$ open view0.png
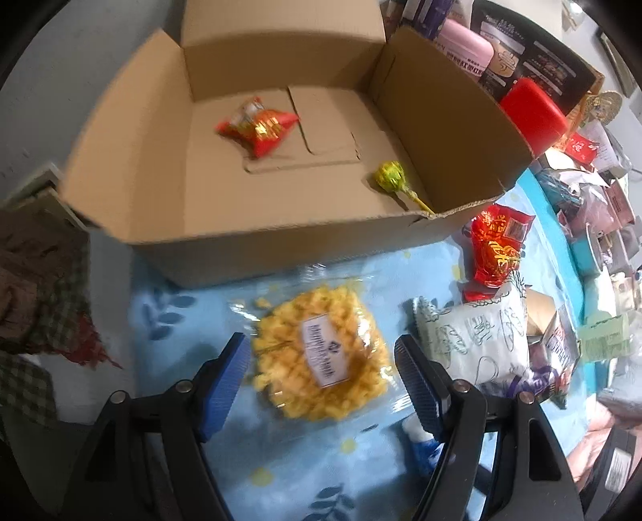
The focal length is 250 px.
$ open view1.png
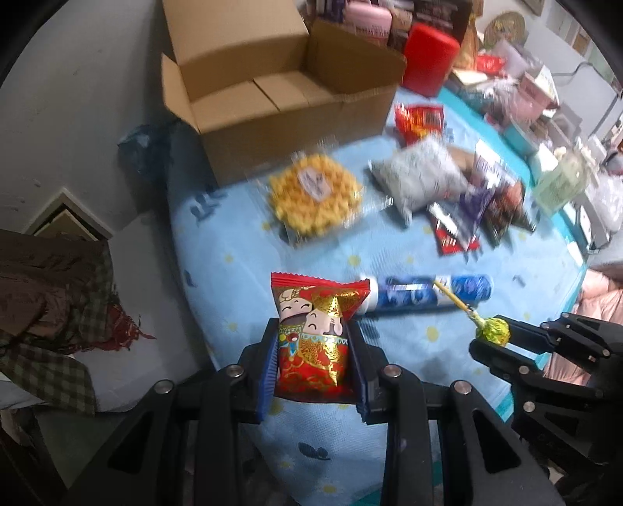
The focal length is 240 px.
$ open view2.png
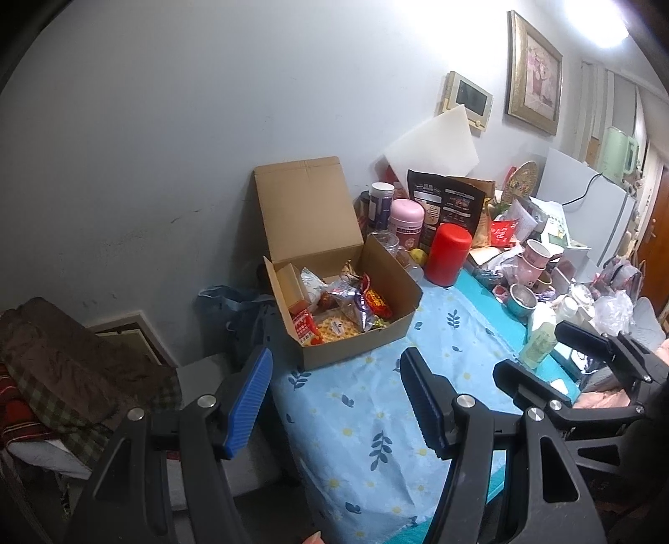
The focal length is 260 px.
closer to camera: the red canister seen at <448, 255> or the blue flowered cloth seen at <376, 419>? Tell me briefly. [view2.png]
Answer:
Should be the blue flowered cloth.
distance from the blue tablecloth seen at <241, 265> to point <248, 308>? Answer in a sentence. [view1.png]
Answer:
My estimate is 0.040 m.
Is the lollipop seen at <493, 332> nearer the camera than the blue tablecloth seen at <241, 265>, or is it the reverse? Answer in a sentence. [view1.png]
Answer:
It's the lollipop.
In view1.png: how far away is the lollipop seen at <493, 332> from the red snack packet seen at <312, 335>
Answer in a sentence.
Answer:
They're about 0.127 m apart.
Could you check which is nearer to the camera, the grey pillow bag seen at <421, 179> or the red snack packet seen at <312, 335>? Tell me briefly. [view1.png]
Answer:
the red snack packet
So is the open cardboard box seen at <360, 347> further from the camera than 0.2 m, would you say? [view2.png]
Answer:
yes
